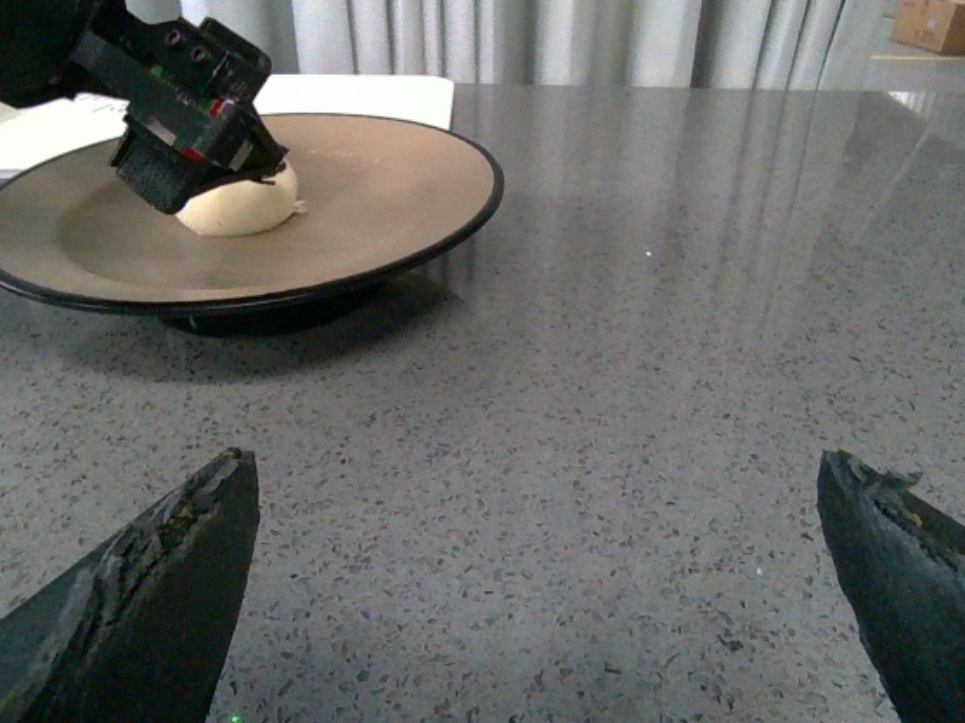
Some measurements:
Is the plate at x=380, y=186 located at the right of the gripper, in this picture? no
how far forward must the claw go to be level with the plate at x=380, y=186 0.271 meters
